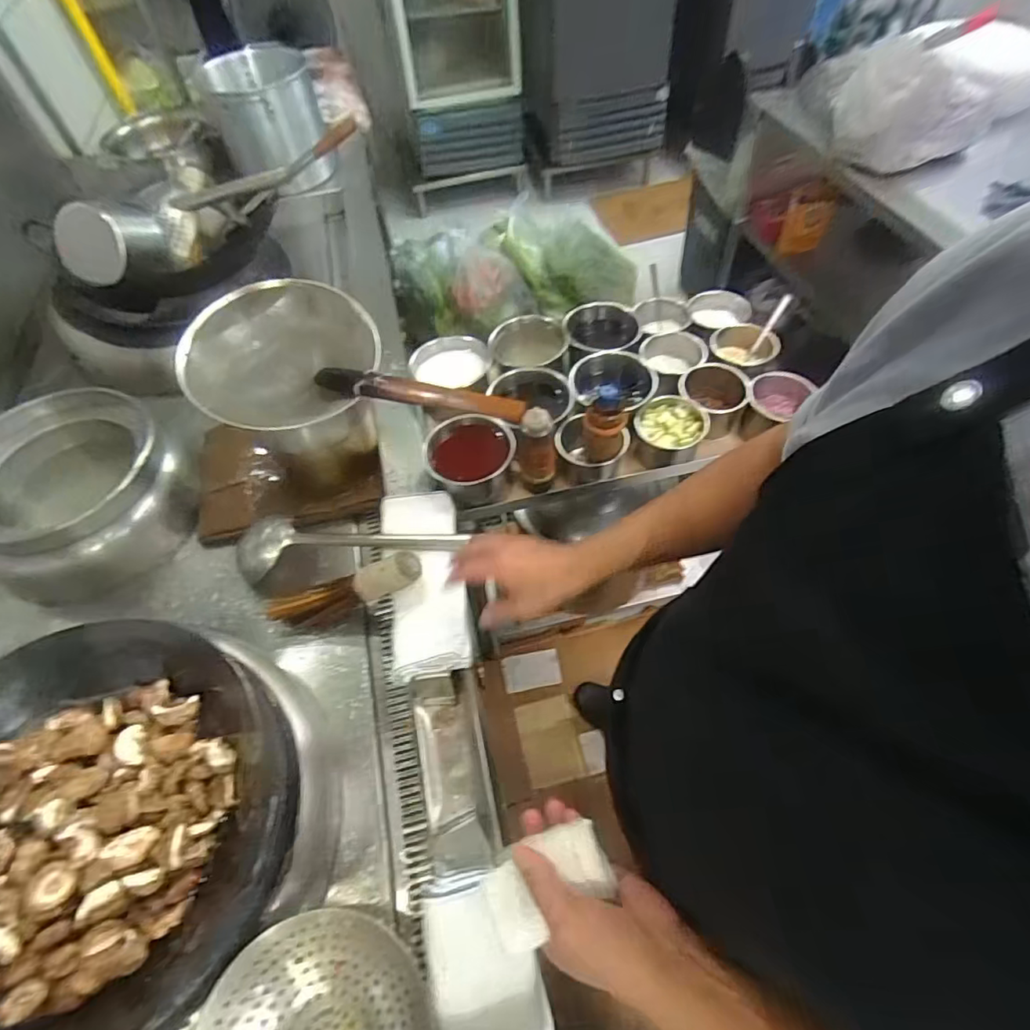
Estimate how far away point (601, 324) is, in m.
1.141
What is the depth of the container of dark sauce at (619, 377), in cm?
108.2
